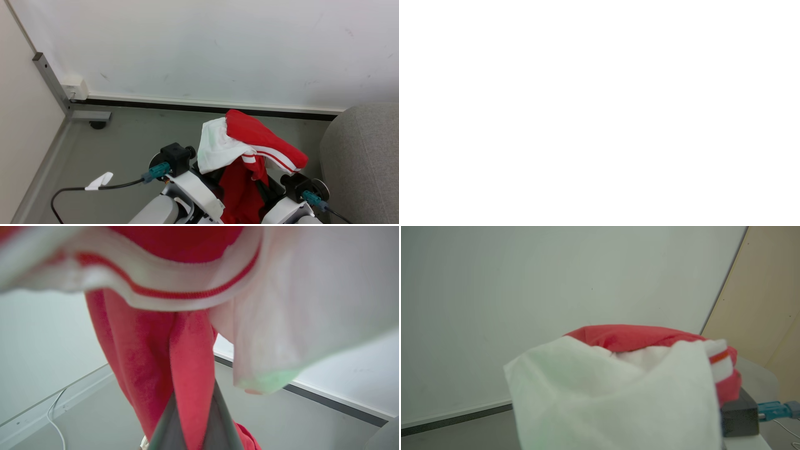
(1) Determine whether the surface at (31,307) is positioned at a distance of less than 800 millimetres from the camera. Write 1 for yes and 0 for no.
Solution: 1
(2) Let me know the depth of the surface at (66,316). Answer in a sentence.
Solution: The distance from the camera to the surface at (66,316) is 554 millimetres.
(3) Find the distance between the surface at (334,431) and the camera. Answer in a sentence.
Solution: The surface at (334,431) sits 499 millimetres from the camera.
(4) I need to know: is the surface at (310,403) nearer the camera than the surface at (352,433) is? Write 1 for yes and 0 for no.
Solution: 0
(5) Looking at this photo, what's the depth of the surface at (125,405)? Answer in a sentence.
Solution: The surface at (125,405) sits 698 millimetres from the camera.
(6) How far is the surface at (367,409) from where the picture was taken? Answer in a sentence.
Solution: From the viewpoint of this photo, the surface at (367,409) is 524 millimetres away.
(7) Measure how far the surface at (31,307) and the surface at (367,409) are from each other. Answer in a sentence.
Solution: distance from the surface at (31,307) to the surface at (367,409) is roughly 1207 millimetres
